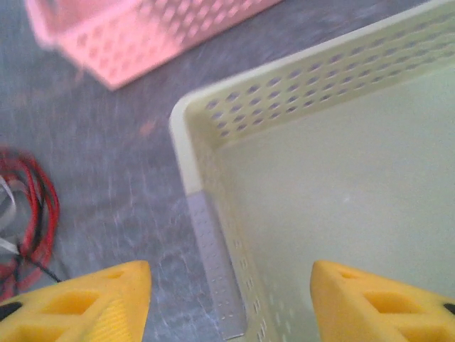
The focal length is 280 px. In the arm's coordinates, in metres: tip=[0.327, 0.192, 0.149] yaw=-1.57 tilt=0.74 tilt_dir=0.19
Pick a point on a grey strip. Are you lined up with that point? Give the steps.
Grey strip: pixel (225, 291)
Going straight down, the gripper lands at: (260, 257)
Error right in the image ≈ -0.013 m
Error up in the image ≈ -0.014 m
Image right, in the arm's axes = (cos(yaw), sin(yaw)) = (cos(-1.57), sin(-1.57)) = (0.001, -1.000)
Image up, in the arm's axes = (-sin(yaw), cos(yaw)) = (1.000, 0.001)
Move = error right × image right + error up × image up = -0.013 × (0.001, -1.000) + (-0.014) × (1.000, 0.001) = (-0.014, 0.013) m
New position = tip + move = (0.327, 0.192) + (-0.014, 0.013) = (0.313, 0.205) m
Length of the move = √((-0.014)² + 0.013²) = 0.019 m
Lined up (within 0.02 m)? 0.019 < 0.02, so yes
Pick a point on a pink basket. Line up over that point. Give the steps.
Pink basket: pixel (119, 39)
Going straight down, the gripper lands at: (260, 257)
Error right in the image ≈ -0.113 m
Error up in the image ≈ 0.181 m
Image right, in the arm's axes = (cos(yaw), sin(yaw)) = (cos(-1.57), sin(-1.57)) = (0.001, -1.000)
Image up, in the arm's axes = (-sin(yaw), cos(yaw)) = (1.000, 0.001)
Move = error right × image right + error up × image up = -0.113 × (0.001, -1.000) + 0.181 × (1.000, 0.001) = (0.181, 0.113) m
New position = tip + move = (0.327, 0.192) + (0.181, 0.113) = (0.508, 0.305) m
Length of the move = √(0.181² + 0.113²) = 0.213 m
Already lined up (within 0.02 m)? 0.213 ≥ 0.02, so no
